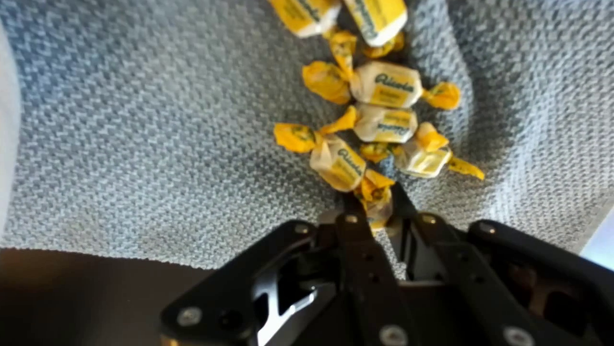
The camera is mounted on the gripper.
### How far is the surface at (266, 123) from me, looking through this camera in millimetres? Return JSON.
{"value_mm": 141}

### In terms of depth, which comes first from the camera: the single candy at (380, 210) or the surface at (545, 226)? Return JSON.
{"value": "single candy at (380, 210)"}

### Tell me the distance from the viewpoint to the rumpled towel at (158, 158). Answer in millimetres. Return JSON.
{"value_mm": 146}

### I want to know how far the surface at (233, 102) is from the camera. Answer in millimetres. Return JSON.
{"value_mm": 134}

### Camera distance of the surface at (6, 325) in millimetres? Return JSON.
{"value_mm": 231}

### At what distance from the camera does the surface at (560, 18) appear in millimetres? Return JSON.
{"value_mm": 126}

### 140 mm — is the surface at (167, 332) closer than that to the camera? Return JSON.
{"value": true}

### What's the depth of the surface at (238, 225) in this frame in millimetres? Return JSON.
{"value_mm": 177}

